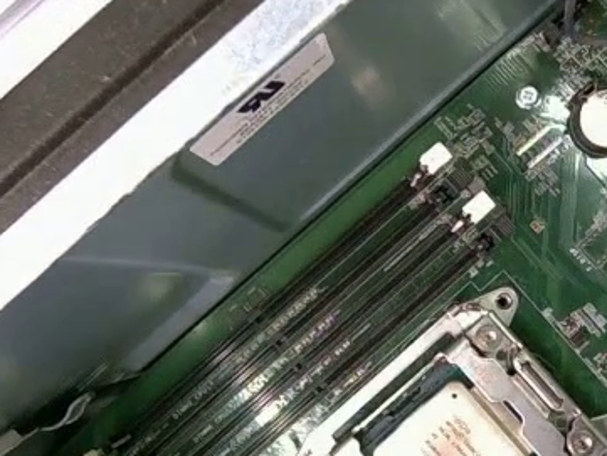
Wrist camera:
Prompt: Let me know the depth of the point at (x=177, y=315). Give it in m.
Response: ~0.223 metres

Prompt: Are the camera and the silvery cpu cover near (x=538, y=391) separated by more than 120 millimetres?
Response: Yes

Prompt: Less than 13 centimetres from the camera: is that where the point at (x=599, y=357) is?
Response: No

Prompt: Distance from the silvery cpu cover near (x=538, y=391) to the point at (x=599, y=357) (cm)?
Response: ~2.5 centimetres

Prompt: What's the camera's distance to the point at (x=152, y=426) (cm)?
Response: ~22.9 centimetres

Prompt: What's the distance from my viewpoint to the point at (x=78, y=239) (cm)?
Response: ~8.3 centimetres

